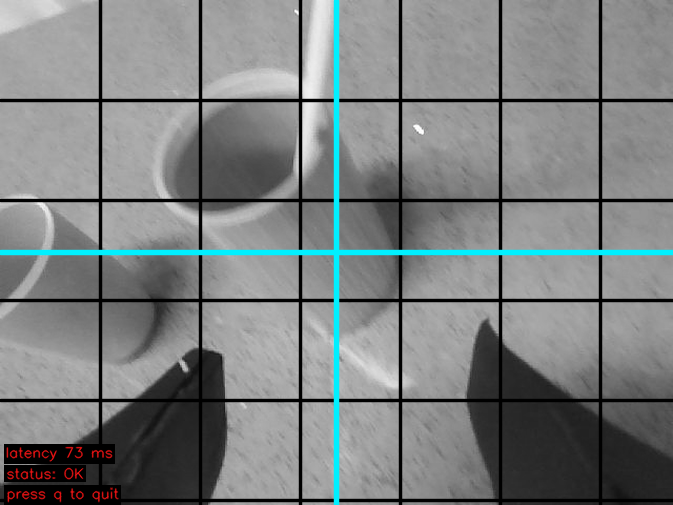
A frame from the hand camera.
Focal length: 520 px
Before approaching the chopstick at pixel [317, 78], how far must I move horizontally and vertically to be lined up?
Left 0.9 centimeters, up 6.0 centimeters.
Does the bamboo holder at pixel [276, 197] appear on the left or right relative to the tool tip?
Left.
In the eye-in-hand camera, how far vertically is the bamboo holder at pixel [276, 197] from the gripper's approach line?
Up 1.6 centimeters.
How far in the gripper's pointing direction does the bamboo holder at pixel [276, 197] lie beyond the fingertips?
9.6 centimeters.
